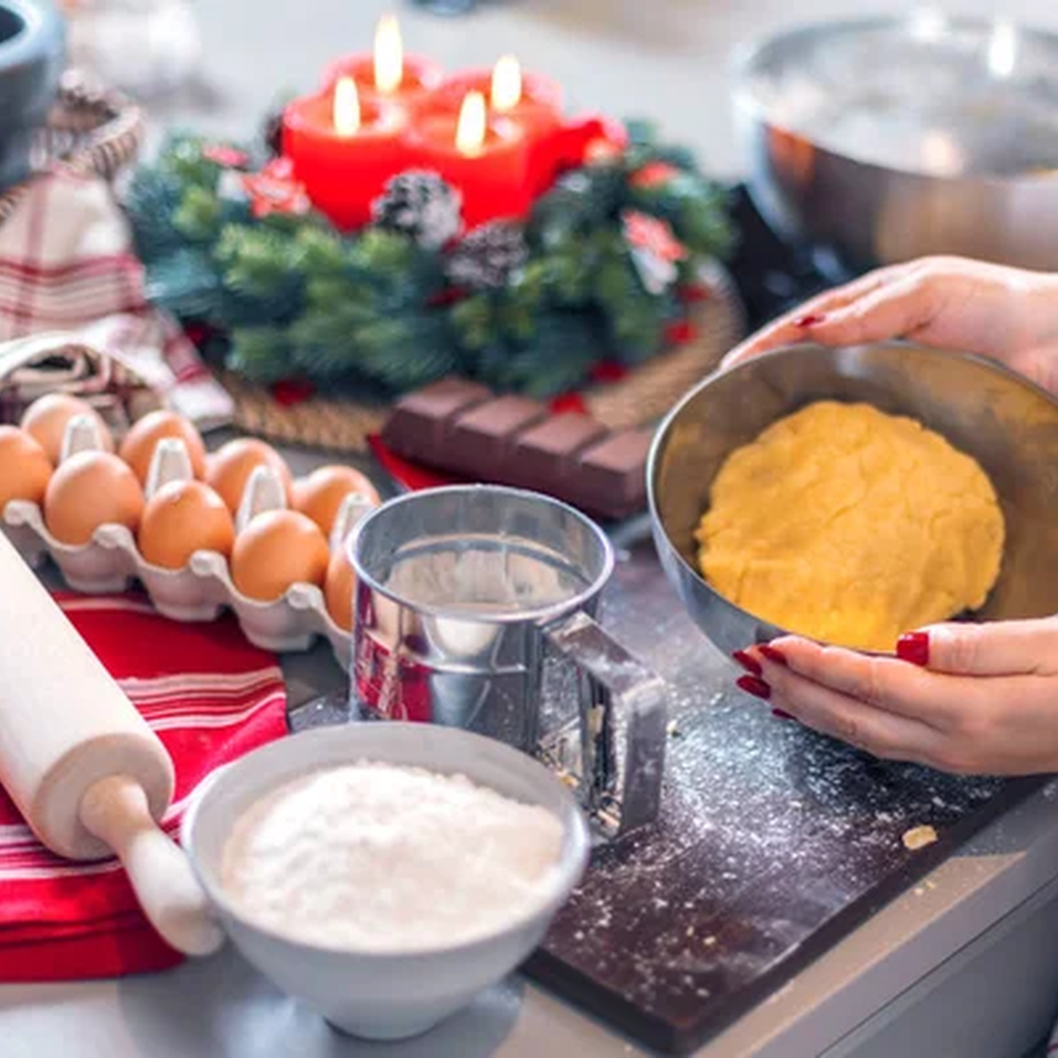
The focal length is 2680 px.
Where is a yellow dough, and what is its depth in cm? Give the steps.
Position in the image: (853, 527)
Endpoints: (704, 519), (1003, 535)
Apparent span = √((1003 − 704)² + (535 − 519)²) = 299 px
Real span ≈ 13.3 cm
Depth = focal length × real span / apparent span = 2680 × 13.3 / 299 = 119.2 cm
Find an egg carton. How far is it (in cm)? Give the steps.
Position in the image: (202, 567)
Endpoints: (9, 503), (350, 633)
Apparent span = √((350 − 9)² + (633 − 503)²) = 365 px
Real span ≈ 16.2 cm
Depth = focal length × real span / apparent span = 2680 × 16.2 / 365 = 118.9 cm
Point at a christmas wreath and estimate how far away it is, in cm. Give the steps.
Position in the image: (427, 268)
Endpoints: (146, 268), (723, 257)
Apparent span = √((723 − 146)² + (268 − 257)²) = 577 px
Real span ≈ 29.8 cm
Depth = focal length × real span / apparent span = 2680 × 29.8 / 577 = 138.4 cm
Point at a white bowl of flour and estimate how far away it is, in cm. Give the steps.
Position in the image: (384, 866)
Endpoints: (194, 866), (585, 860)
Apparent span = √((585 − 194)² + (866 − 860)²) = 391 px
Real span ≈ 14.1 cm
Depth = focal length × real span / apparent span = 2680 × 14.1 / 391 = 96.6 cm
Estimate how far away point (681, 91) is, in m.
1.829
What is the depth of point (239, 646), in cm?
118.8
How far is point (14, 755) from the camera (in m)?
1.035
